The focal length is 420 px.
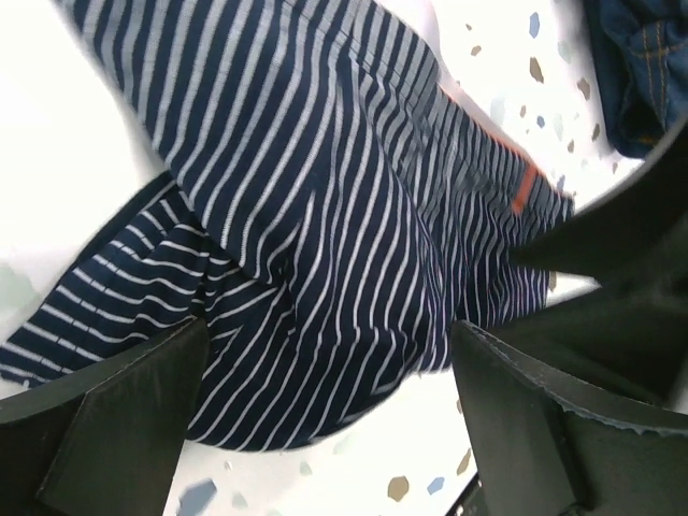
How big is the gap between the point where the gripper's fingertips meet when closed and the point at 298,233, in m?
0.036

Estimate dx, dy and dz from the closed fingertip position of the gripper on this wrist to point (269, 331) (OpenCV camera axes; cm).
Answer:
(-2.2, 0.2, 0.9)

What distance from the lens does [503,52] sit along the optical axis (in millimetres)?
237

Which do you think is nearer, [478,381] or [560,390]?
[560,390]

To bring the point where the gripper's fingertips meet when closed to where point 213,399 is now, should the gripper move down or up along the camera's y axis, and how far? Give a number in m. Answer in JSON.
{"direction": "down", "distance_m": 0.026}

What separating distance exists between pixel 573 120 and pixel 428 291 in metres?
0.195

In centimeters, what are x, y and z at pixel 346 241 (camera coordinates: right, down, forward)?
(-0.2, -0.8, 16.4)

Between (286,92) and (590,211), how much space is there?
17.3 cm

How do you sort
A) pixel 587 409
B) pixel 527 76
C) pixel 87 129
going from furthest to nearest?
pixel 527 76 > pixel 87 129 > pixel 587 409

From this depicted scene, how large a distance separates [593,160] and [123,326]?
33.0 centimetres

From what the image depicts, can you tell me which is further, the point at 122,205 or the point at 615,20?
the point at 615,20

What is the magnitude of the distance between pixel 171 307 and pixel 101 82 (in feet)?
0.239

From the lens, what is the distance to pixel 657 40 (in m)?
0.252

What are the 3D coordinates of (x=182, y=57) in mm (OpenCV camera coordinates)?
(-52, -63, 128)

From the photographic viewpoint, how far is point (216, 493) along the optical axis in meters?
0.163

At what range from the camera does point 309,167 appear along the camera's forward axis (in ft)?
0.495

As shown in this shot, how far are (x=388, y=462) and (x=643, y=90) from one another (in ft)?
0.957

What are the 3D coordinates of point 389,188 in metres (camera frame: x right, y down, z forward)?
(0.016, -0.030, 0.172)

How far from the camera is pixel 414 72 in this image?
0.185 metres

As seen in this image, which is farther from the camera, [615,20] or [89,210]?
[615,20]

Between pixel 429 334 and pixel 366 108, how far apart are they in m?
0.103

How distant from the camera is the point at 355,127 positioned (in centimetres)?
16.1

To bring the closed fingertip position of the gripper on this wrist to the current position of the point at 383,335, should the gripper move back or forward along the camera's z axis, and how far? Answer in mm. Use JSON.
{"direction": "forward", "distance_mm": 26}

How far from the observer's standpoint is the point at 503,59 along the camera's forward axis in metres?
0.238

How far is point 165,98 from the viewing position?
0.129 metres

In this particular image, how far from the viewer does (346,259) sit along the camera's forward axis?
0.540ft

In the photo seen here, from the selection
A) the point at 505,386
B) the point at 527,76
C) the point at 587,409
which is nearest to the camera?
the point at 587,409
